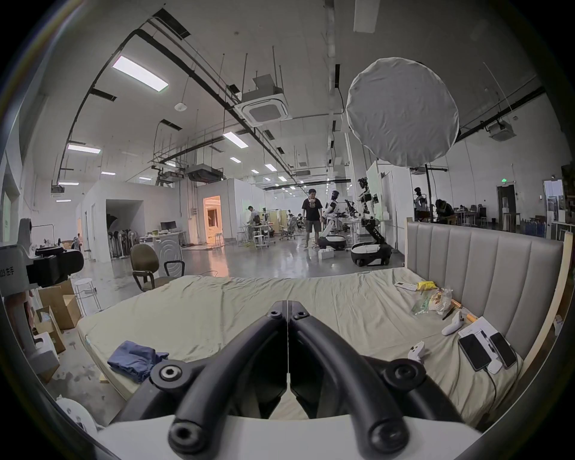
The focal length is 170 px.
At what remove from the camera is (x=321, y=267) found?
3.072 meters

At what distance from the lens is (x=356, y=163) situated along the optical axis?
578.0 centimetres

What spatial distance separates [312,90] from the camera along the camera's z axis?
14.846 feet

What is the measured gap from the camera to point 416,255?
3.033ft

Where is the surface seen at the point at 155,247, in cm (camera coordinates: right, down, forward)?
(-213.7, 27.6, 221.3)

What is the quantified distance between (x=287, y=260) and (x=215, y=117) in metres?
5.977

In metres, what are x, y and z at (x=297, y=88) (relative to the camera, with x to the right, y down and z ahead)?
(0.320, -4.757, 4.396)

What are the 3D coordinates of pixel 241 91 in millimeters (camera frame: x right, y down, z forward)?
(-1498, -4531, 4213)

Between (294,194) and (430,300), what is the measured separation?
303.02 inches

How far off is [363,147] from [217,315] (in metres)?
6.939

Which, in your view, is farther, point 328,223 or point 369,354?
point 328,223

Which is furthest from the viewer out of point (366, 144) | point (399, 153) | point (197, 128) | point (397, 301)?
point (197, 128)

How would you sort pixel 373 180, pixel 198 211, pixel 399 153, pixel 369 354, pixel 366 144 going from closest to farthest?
pixel 369 354, pixel 399 153, pixel 366 144, pixel 373 180, pixel 198 211

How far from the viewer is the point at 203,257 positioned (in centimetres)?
493.8

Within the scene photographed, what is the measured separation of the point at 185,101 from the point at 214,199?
4743 mm

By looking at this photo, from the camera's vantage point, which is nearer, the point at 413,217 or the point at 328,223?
the point at 413,217

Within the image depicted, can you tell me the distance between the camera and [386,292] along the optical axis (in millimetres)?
796

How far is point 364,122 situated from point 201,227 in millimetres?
8315

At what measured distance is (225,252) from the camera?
5539mm

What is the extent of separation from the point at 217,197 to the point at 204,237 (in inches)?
80.73

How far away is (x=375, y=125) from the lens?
39.15 inches

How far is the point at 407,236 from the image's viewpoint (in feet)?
3.481

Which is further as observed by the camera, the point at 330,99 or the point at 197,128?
the point at 197,128
